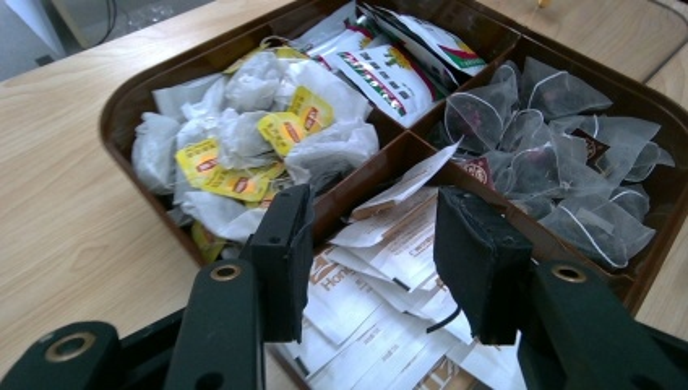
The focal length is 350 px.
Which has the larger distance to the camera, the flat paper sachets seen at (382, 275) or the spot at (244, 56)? the spot at (244, 56)
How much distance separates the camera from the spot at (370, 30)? 10.7 inches
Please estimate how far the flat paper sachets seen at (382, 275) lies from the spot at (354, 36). 7.2 inches
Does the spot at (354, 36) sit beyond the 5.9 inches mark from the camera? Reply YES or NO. YES
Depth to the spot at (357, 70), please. 8.5 inches
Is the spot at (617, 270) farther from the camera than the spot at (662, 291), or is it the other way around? the spot at (662, 291)
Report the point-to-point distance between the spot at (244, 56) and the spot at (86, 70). 6.2 inches
